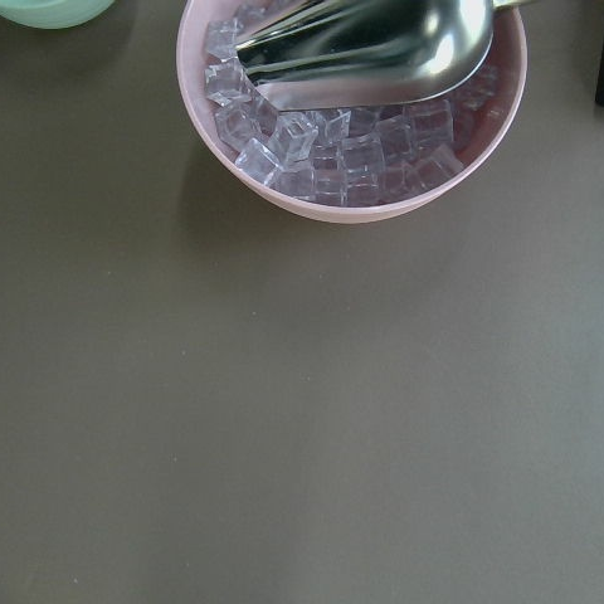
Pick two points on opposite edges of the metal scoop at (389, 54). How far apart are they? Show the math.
True size ≈ 14.5 cm
Edges: (238, 54), (486, 54)
Apparent size = 486 - 238 = 248 px
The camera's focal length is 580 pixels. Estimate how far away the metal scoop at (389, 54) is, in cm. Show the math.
Distance = focal length × true size / apparent size = 580 × 14.5 / 248 = 33.9 cm
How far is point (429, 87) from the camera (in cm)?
33.0
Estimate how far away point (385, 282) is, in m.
0.403
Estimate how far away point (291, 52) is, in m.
0.344
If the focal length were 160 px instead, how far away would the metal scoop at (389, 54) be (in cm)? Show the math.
Distance = focal length × true size / apparent size = 160 × 14.5 / 248 = 9.4 cm
